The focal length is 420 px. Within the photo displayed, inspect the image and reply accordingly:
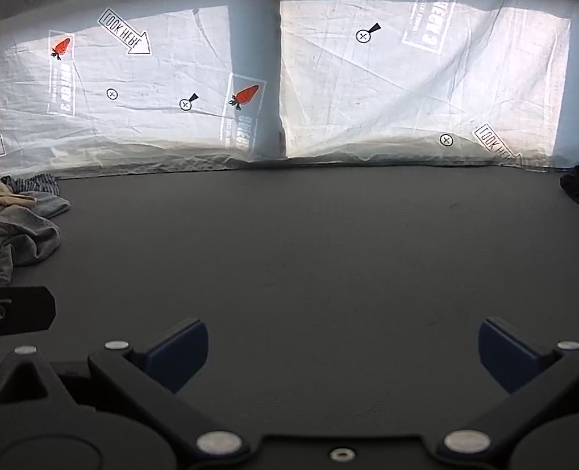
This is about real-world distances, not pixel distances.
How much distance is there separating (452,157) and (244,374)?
67.9 cm

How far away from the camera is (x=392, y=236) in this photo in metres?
0.651

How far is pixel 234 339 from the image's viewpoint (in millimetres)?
486

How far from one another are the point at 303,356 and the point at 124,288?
0.292 meters

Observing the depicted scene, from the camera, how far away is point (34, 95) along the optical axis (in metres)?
0.881

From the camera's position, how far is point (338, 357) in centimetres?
45.0

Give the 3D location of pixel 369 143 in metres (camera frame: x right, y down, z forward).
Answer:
(0.172, -0.200, 0.901)

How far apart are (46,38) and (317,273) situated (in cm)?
83.6

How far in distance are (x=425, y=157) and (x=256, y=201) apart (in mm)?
384

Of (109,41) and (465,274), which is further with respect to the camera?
(109,41)

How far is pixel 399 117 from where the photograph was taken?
853 mm

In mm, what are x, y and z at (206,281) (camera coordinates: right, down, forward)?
(-117, 65, 586)

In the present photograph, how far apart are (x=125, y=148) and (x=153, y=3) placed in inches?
14.11

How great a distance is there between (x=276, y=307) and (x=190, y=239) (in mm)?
232

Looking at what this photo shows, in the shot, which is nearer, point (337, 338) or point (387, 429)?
point (387, 429)

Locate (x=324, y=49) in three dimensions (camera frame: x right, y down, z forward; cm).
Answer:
(6.2, -36.7, 78.3)

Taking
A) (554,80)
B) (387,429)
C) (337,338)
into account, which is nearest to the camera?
(387,429)

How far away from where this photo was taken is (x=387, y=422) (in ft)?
1.216

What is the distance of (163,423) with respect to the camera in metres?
0.064

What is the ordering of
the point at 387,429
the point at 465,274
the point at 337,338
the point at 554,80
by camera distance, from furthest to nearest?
the point at 554,80 → the point at 465,274 → the point at 337,338 → the point at 387,429

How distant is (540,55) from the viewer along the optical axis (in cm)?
72.8

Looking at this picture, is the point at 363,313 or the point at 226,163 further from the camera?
the point at 226,163

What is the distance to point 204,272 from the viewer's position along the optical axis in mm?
607
